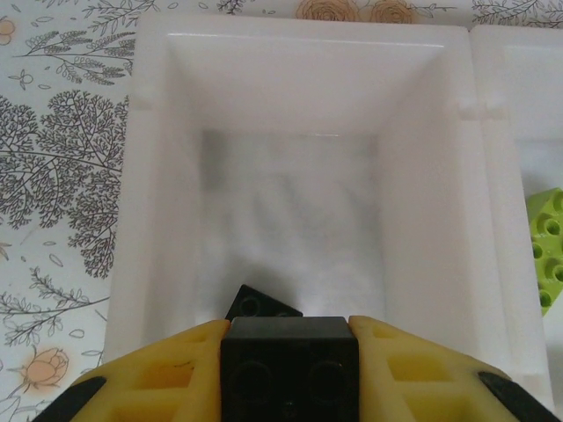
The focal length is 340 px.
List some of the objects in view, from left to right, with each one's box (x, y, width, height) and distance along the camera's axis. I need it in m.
white plastic container: [105, 15, 446, 391]; 0.191 m
white plastic container: [471, 26, 92, 391]; 0.135 m

